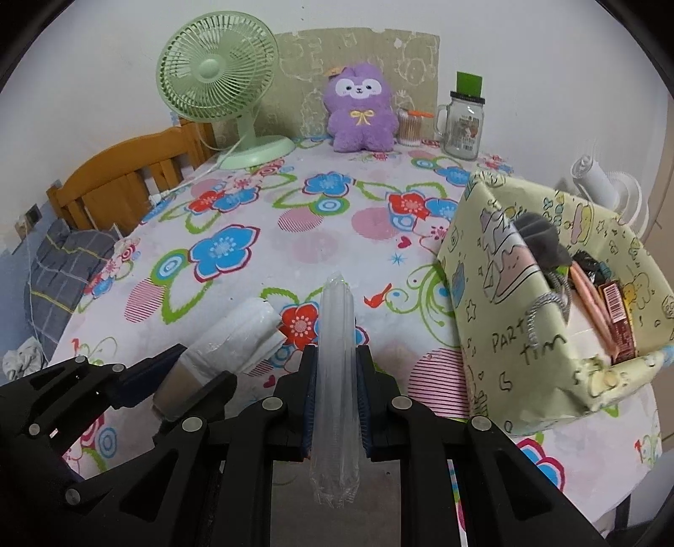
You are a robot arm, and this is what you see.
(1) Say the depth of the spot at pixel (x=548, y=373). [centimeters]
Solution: around 6.7 centimeters
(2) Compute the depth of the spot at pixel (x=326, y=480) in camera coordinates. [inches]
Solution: around 3.5 inches
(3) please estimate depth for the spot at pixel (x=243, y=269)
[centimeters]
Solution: around 24.2 centimeters
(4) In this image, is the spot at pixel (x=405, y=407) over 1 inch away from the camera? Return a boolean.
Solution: true
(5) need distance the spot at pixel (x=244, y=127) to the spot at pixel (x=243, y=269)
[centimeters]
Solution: around 37.6 centimeters
